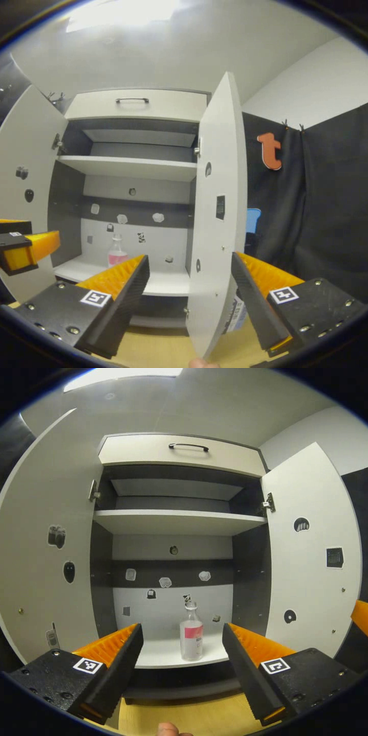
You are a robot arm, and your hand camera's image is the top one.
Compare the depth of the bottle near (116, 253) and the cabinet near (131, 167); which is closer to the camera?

bottle

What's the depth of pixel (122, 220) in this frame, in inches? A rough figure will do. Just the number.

25

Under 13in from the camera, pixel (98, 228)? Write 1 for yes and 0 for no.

0

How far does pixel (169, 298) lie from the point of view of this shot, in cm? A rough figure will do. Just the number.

46

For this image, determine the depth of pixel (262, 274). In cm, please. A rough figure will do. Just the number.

9

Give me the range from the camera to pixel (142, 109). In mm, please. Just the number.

466

